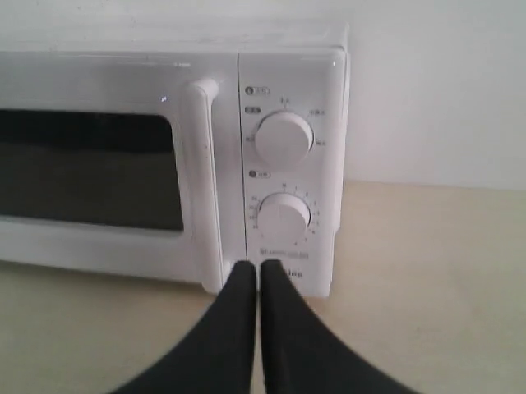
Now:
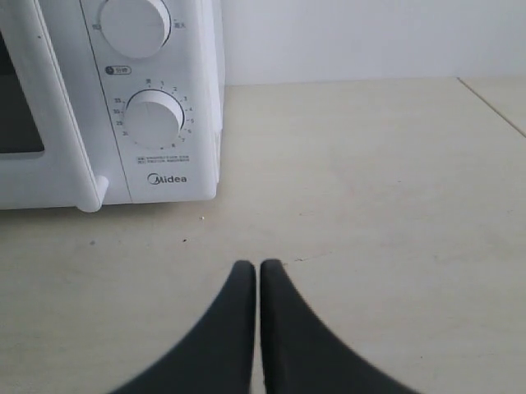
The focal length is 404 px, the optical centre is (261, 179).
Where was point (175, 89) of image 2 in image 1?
[307, 194]
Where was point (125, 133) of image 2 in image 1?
[254, 226]
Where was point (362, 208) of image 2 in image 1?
[488, 337]
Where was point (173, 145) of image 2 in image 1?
[296, 243]
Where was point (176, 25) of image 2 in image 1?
[317, 143]
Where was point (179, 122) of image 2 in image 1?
[306, 224]
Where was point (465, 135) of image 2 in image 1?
out of view
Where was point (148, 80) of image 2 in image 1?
[284, 185]
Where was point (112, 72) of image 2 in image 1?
[254, 175]
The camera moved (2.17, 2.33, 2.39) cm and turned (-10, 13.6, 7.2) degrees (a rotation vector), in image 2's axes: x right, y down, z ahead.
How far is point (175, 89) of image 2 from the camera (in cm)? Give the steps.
Match in image 1: (307, 194)
Lens distortion: small
Without the rotation = (307, 194) rotated by (10, -13.6, -7.2) degrees = (208, 123)
Shift in y = 123 − 89 = 34 px
Pixels from centre = 123 − 179 = -56 px
Depth = (focal length × move down − pixels from centre × move ahead) ÷ shift = (404 × 2.33 − (-56) × 2.39) ÷ 34 = (941.32 − (-133.84)) ÷ 34 = 1075.16 ÷ 34 = 31.6 cm
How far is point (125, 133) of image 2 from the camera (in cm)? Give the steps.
Match in image 1: (254, 226)
Lens distortion: small
Without the rotation = (254, 226) rotated by (10, -13.6, -7.2) degrees = (158, 162)
Shift in x = 158 − 125 = 33 px
Pixels from centre = 158 − 261 = -103 px
Depth = (focal length × move right − pixels from centre × move ahead) ÷ shift = (404 × 2.17 − (-103) × 2.39) ÷ 33 = (876.68 − (-246.17)) ÷ 33 = 1122.85 ÷ 33 = 34.0 cm
